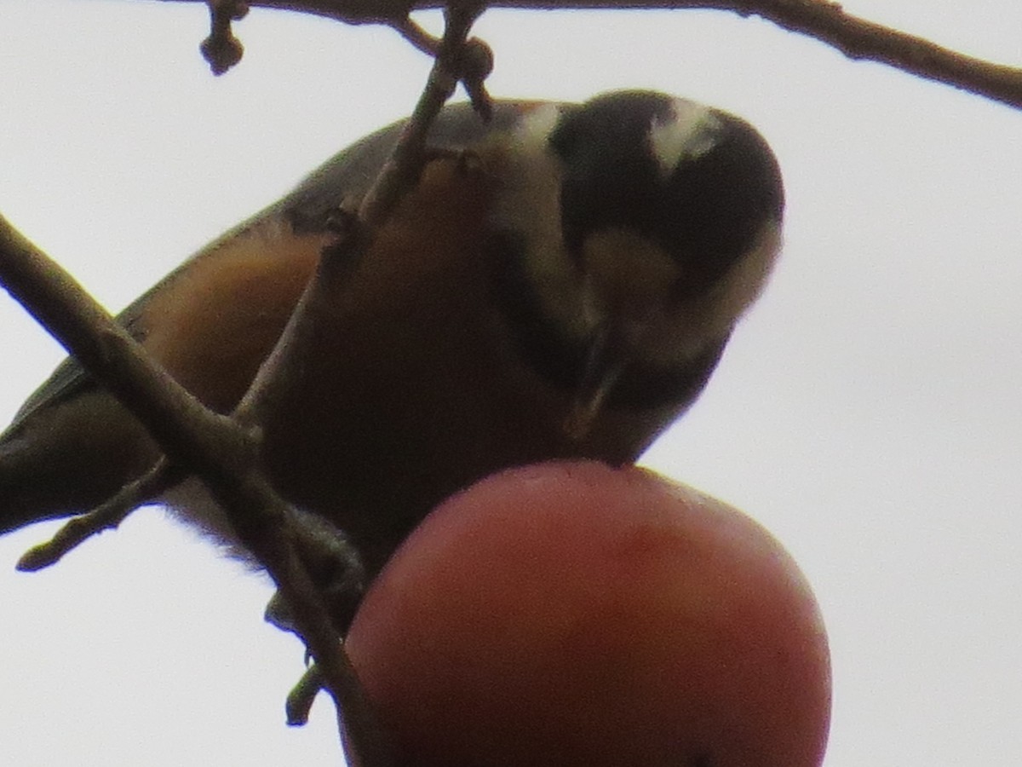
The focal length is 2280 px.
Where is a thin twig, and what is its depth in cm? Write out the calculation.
Pixel: (100, 516)
Endpoints: (19, 568), (178, 469)
Size in the image = sqrt((178 - 19)^2 + (568 - 469)^2) = 187 px
Actual size: about 1.7 cm
Distance = focal length * actual size / size in the image = 2280 * 1.7 / 187 = 20.7 cm
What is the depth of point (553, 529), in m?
0.21
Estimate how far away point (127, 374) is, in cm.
18.8
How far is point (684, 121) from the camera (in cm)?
26.9
